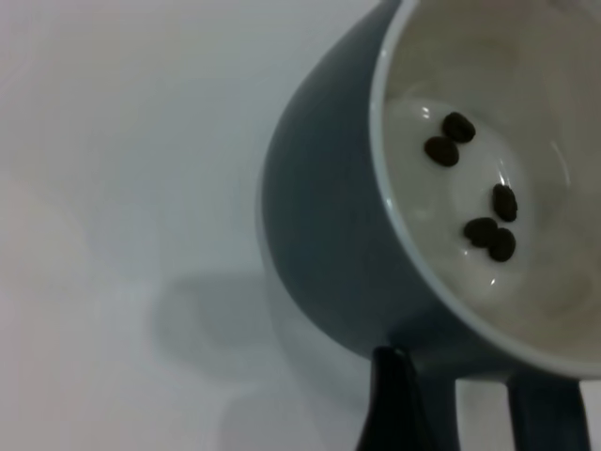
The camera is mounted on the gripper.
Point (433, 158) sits 18.8 cm from the camera.
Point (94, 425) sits 16.0 cm from the camera.
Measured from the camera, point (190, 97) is 17.3 cm away.
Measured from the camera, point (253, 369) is 17.1 cm away.
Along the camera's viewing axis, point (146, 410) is 16.4 cm out.
